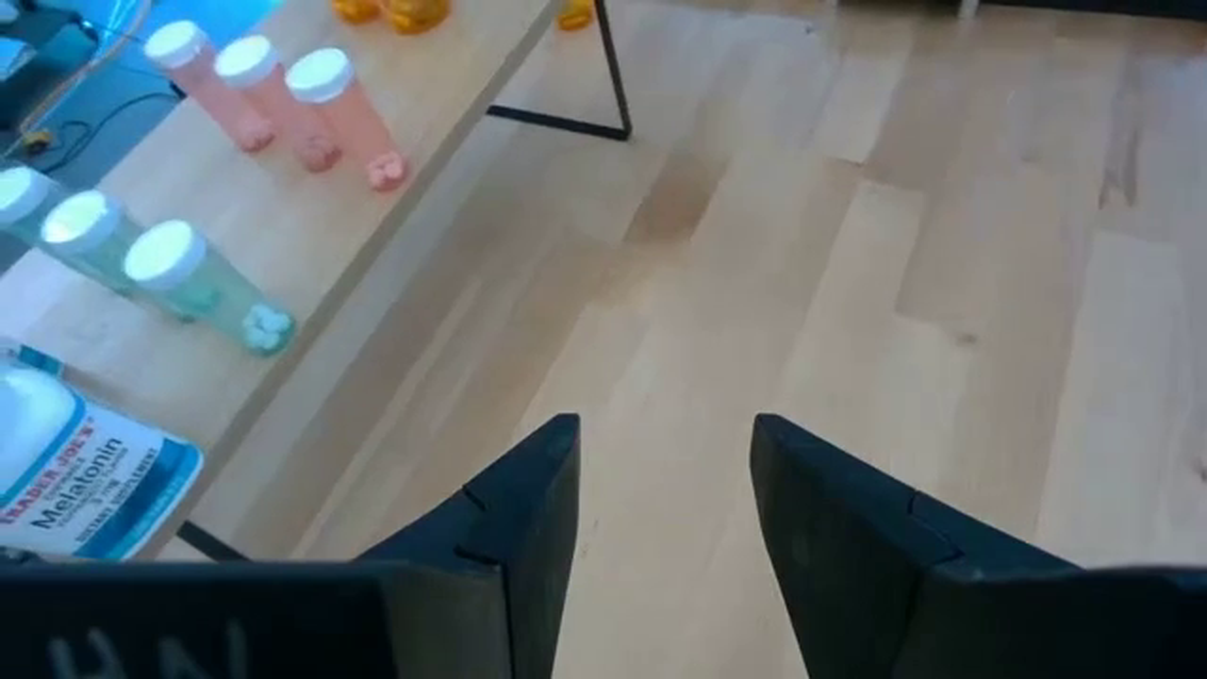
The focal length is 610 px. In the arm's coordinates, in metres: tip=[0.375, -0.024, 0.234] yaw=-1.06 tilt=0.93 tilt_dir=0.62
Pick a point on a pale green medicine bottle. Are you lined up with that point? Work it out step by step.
Pale green medicine bottle: pixel (181, 272)
Spot straight below the gripper: (700, 637)
Offset right in the picture: about -0.168 m
Offset up in the picture: about 0.094 m
Picture right, in the arm's axes = (cos(yaw), sin(yaw)) = (cos(-1.06), sin(-1.06)) = (0.489, -0.872)
Picture up, in the arm's axes = (-sin(yaw), cos(yaw)) = (0.872, 0.489)
Move = offset right * picture right + offset up * picture up = -0.168 * (0.489, -0.872) + 0.094 * (0.872, 0.489) = (0.000, 0.192) m
Target = tip + move = (0.375, -0.024) + (0.000, 0.192) = (0.375, 0.168) m
Distance to move = sqrt(0.000^2 + 0.192^2) = 0.192 m
Lined up (within 0.02 m)? 0.192 >= 0.02, so no
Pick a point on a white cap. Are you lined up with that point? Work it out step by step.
White cap: pixel (321, 76)
Spot straight below the gripper: (700, 637)
Offset right in the picture: about -0.132 m
Offset up in the picture: about 0.183 m
Picture right, in the arm's axes = (cos(yaw), sin(yaw)) = (cos(-1.06), sin(-1.06)) = (0.489, -0.872)
Picture up, in the arm's axes = (-sin(yaw), cos(yaw)) = (0.872, 0.489)
Move = offset right * picture right + offset up * picture up = -0.132 * (0.489, -0.872) + 0.183 * (0.872, 0.489) = (0.095, 0.205) m
Target = tip + move = (0.375, -0.024) + (0.095, 0.205) = (0.470, 0.181) m
Distance to move = sqrt(0.095^2 + 0.205^2) = 0.226 m
Lined up (within 0.02 m)? 0.226 >= 0.02, so no
